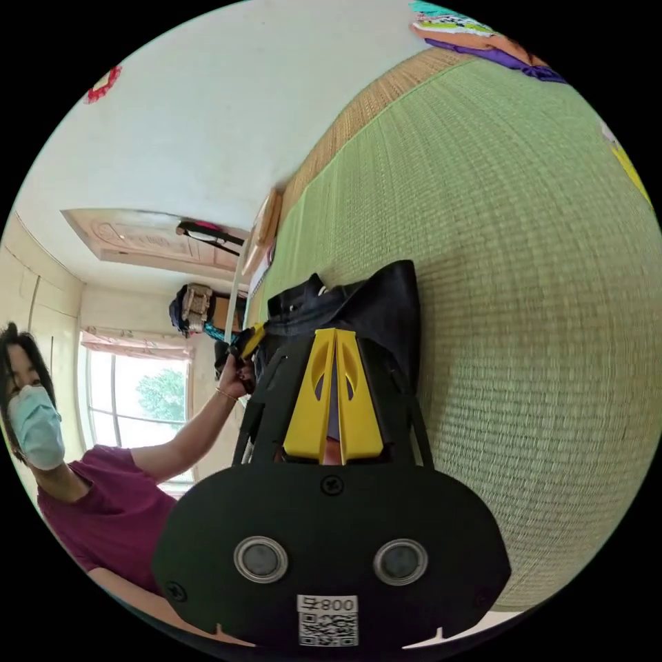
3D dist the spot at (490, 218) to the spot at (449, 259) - 0.053 m.
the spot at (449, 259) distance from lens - 0.145 m.
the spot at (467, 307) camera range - 0.130 m.
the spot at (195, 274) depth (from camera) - 1.689 m.
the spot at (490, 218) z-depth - 0.111 m.
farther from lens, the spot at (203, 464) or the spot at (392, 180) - The spot at (203, 464).
